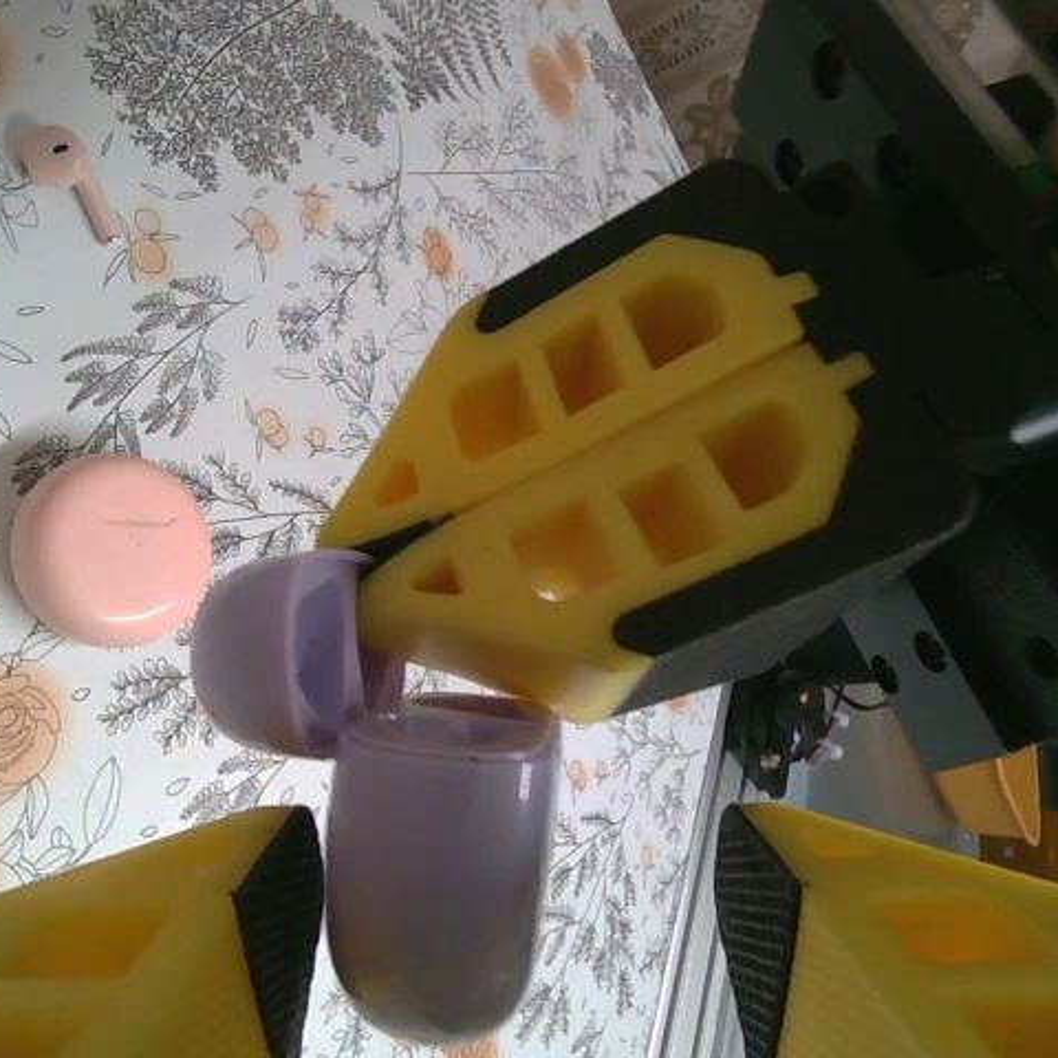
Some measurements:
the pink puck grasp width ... 0.05 metres
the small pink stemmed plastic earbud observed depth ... 0.23 metres
